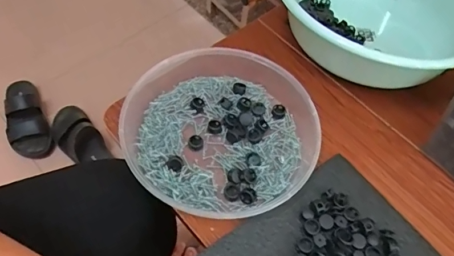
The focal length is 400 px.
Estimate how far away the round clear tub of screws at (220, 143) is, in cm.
48.5
